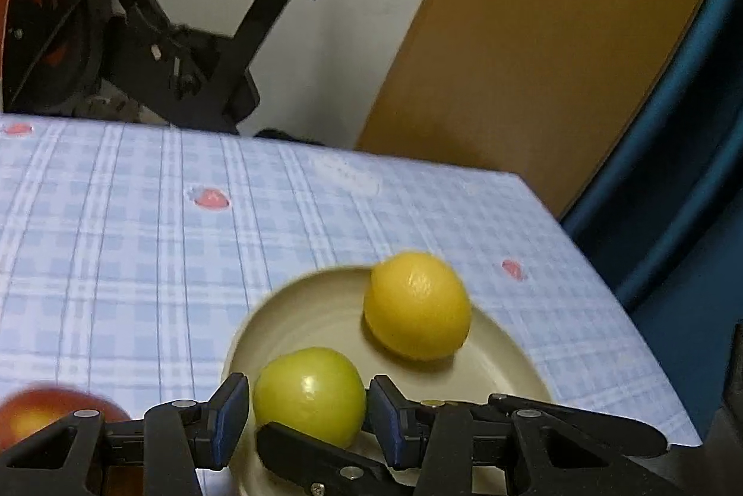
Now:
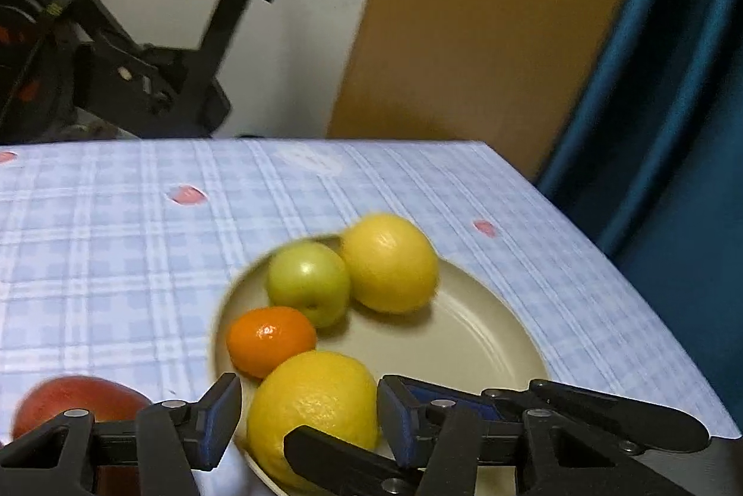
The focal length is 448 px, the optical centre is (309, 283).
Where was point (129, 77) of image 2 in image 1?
[159, 56]
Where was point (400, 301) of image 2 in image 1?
[428, 348]
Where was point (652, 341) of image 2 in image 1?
[660, 405]
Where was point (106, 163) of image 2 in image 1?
[126, 150]
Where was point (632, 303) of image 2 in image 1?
[645, 363]
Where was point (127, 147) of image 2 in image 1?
[151, 135]
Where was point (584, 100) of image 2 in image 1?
[624, 146]
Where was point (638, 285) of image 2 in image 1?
[651, 343]
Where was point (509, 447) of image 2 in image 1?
on the gripper
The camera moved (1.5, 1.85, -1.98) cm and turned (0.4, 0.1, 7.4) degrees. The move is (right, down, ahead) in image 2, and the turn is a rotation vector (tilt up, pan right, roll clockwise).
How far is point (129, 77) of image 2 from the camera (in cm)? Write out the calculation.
Same point in image 1: (159, 56)
Lens distortion: too large to triangulate
Depth ≈ 70.7 cm
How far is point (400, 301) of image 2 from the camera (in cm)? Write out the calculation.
Same point in image 1: (428, 348)
Lens distortion: small
Corrected for the turn = (428, 348) rotated by (-0.4, -0.1, -7.4) degrees = (435, 335)
Disparity in x = 435 − 400 = 35 px
Pixels from centre = 435 − 309 = 126 px
Depth = (focal length × move right − pixels from centre × move ahead) ÷ disparity = (448 × 1.5 − 126 × (-1.98)) ÷ 35 = (672 − (-249.48)) ÷ 35 = 921.48 ÷ 35 = 26.3 cm
